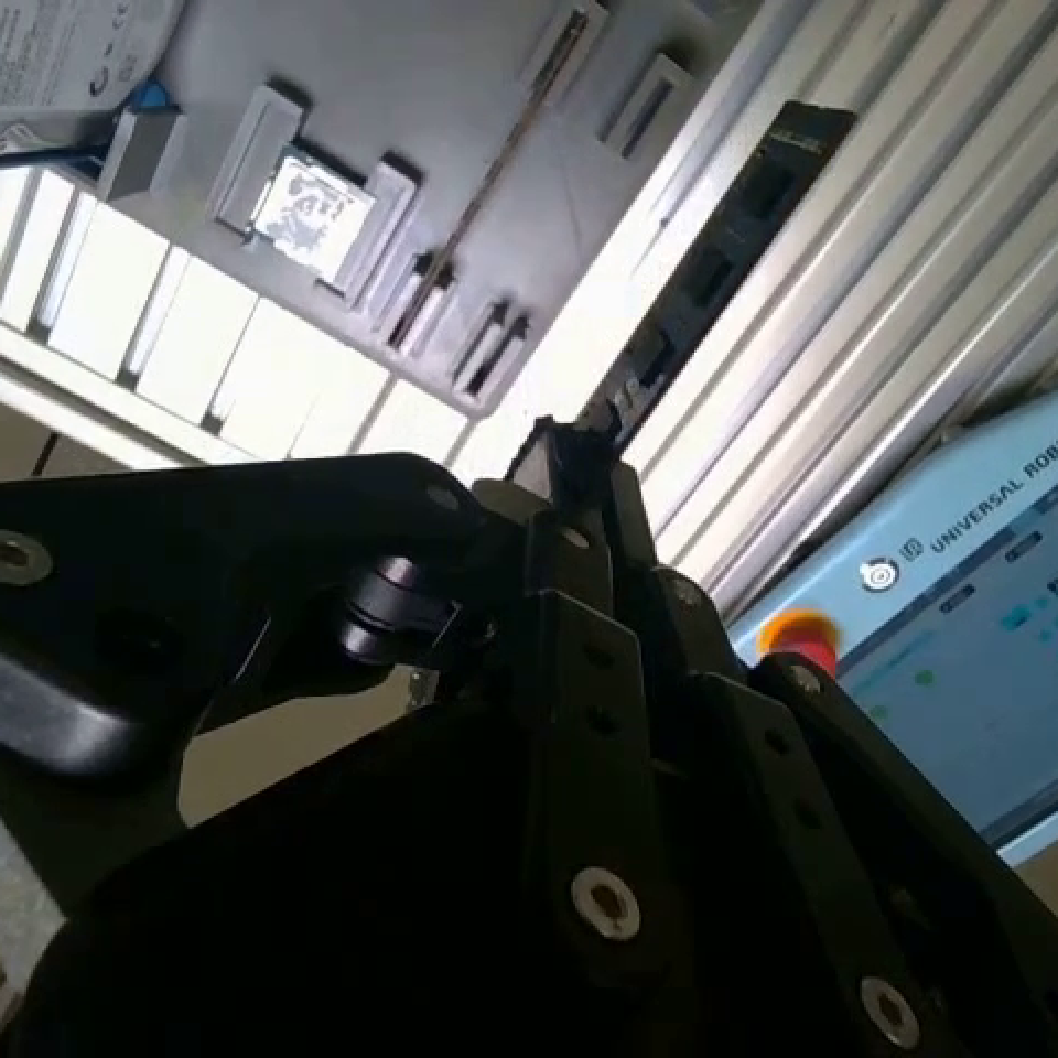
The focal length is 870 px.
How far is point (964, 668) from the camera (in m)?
0.414
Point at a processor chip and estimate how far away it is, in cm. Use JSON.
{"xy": [311, 214], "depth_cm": 32.8}
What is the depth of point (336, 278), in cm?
34.0
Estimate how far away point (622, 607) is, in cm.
12.6
